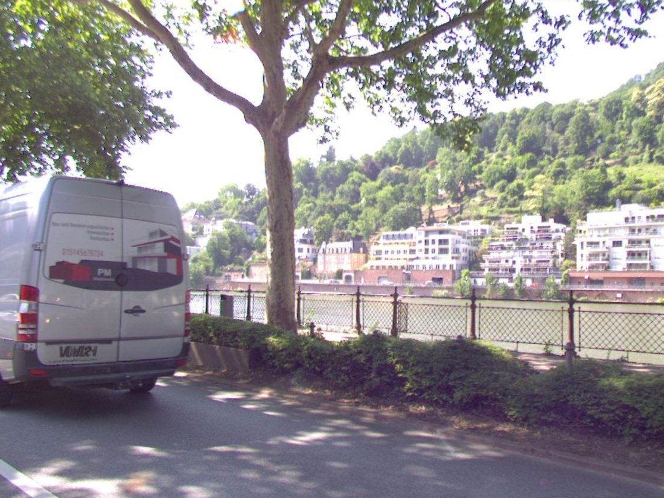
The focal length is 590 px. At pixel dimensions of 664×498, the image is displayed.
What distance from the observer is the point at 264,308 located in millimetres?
12633

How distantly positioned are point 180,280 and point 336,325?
1034 cm

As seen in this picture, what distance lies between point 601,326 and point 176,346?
8.10m

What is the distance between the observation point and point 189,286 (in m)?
6.74

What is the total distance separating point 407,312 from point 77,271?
9392 mm

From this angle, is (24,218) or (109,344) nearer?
(109,344)

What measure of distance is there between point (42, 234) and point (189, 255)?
1.42 metres

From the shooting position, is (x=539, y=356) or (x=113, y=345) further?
(x=539, y=356)

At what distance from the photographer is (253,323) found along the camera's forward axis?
397 inches

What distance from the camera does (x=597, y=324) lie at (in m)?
11.0

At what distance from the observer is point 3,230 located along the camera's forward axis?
715 centimetres

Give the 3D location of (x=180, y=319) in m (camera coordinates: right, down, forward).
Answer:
(-1.63, 0.74, 6.58)

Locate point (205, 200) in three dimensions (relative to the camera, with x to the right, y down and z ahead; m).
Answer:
(-1.45, -0.54, 7.04)

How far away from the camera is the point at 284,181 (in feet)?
40.9

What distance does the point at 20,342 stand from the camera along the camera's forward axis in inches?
249

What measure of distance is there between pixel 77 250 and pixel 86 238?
0.46 ft

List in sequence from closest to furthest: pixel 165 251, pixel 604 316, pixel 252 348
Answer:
pixel 165 251 → pixel 252 348 → pixel 604 316

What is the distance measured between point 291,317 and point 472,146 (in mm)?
9514

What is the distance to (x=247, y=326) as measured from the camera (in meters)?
9.81

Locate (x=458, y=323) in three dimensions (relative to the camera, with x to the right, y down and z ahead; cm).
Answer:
(288, 164, 1324)

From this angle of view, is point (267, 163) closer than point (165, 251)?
No

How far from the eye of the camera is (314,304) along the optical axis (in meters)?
17.5

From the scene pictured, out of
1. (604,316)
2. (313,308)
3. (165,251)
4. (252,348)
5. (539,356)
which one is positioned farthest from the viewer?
(313,308)
